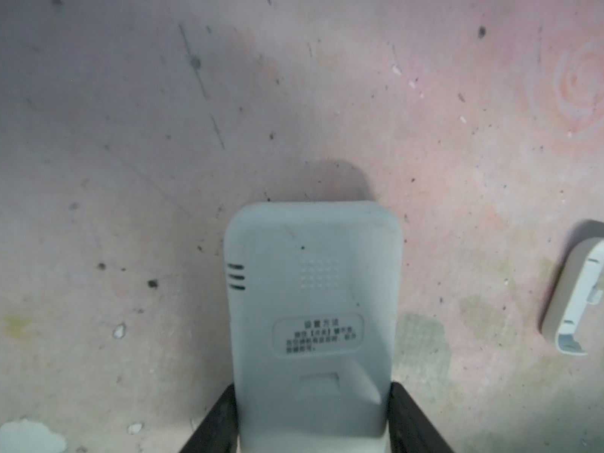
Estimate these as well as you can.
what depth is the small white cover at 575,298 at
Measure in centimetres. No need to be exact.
approx. 12 centimetres
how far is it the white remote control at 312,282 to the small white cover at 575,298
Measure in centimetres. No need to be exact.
approx. 14 centimetres
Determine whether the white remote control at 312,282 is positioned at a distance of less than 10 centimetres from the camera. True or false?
true
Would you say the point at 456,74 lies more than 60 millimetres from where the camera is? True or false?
true
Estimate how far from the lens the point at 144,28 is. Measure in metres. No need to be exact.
approx. 0.07 metres
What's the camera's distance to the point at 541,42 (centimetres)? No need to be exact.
approx. 9 centimetres
